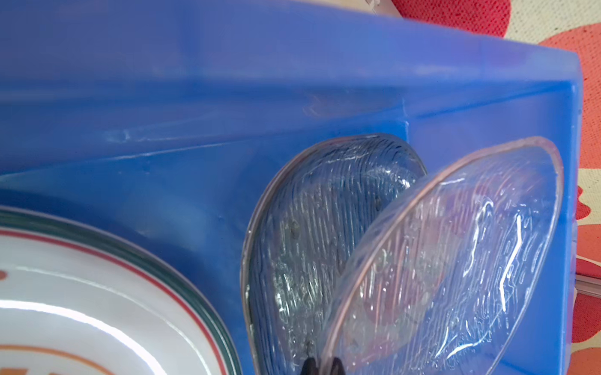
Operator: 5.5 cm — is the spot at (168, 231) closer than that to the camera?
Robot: no
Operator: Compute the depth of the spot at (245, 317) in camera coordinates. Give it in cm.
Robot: 12 cm
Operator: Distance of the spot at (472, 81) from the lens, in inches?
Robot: 3 in
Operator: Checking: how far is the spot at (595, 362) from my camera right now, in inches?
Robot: 20 in
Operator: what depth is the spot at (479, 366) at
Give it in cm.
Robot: 16 cm
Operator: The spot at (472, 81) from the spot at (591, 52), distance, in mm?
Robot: 215 mm
